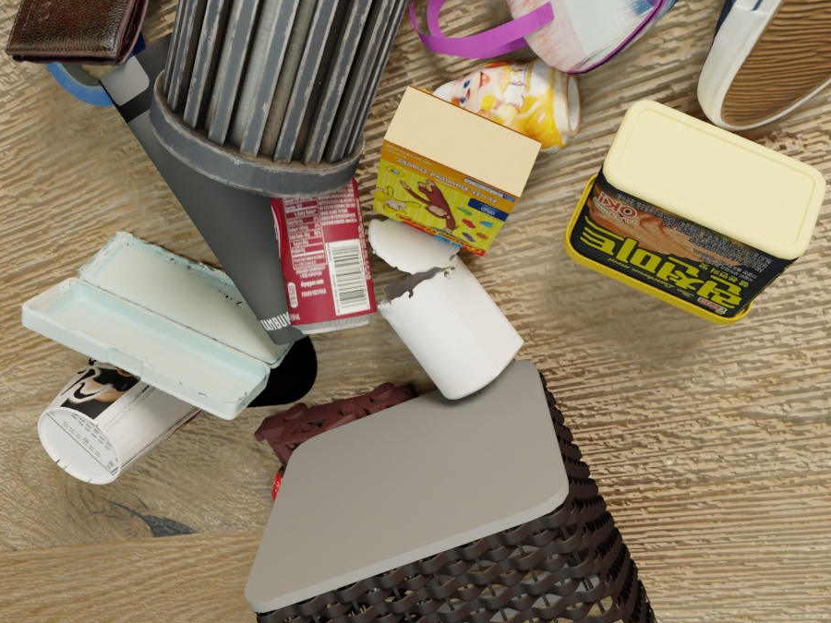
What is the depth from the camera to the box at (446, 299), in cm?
64.7
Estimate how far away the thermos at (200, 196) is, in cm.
65.3
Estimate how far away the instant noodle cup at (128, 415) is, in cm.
79.6
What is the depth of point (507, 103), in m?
0.53
